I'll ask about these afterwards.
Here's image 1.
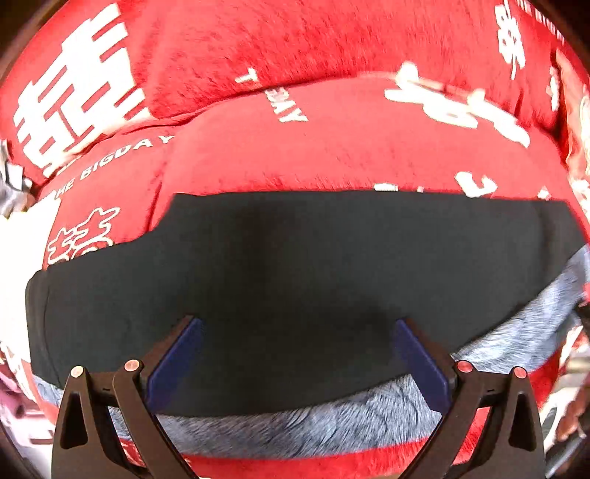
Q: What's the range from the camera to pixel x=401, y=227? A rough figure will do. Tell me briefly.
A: Close to 159 mm.
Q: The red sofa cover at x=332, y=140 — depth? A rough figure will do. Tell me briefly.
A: 221 mm.
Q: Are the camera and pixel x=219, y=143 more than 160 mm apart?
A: Yes
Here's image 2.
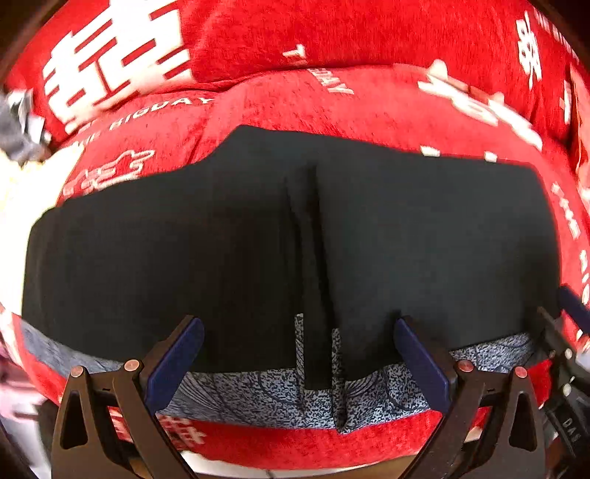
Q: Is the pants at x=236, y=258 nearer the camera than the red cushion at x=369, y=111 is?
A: Yes
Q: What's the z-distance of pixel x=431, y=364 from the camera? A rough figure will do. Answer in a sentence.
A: That's 65 mm.
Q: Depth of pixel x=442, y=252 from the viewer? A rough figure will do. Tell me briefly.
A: Close to 114 mm.
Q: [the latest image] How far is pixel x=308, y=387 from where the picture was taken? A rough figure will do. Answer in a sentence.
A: The depth is 95 mm.
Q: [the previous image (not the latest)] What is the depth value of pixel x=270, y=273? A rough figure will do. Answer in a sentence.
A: It's about 149 mm away.
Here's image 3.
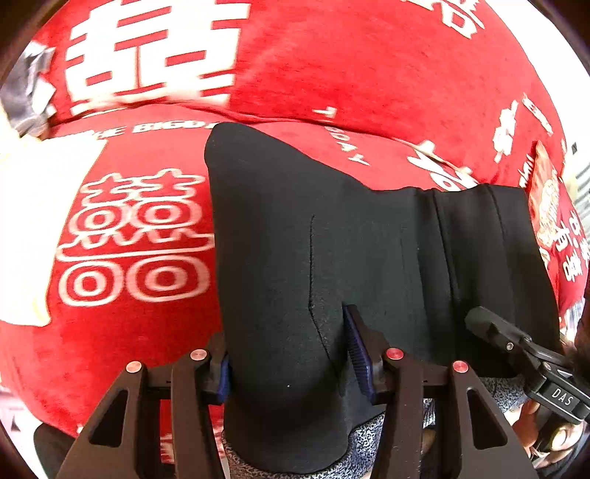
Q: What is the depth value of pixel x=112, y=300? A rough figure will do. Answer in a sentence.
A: It's roughly 154 mm from the lens.
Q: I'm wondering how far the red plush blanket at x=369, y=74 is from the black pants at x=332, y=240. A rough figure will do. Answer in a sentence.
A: The distance is about 366 mm.
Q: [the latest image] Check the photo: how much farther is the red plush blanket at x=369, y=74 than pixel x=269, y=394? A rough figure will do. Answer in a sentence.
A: The red plush blanket at x=369, y=74 is farther by 219 mm.
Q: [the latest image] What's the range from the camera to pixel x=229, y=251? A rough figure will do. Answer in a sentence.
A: Pixel x=229, y=251 sits about 84 mm away.
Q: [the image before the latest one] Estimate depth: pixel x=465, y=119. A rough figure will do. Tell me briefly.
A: Close to 218 mm.
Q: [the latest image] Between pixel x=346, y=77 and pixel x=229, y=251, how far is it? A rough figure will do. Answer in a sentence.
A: It comes to 380 mm.
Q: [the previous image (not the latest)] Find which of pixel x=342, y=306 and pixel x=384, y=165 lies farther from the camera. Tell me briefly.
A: Looks like pixel x=384, y=165.
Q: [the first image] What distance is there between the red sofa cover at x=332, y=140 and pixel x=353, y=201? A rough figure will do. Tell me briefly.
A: Approximately 100 mm.
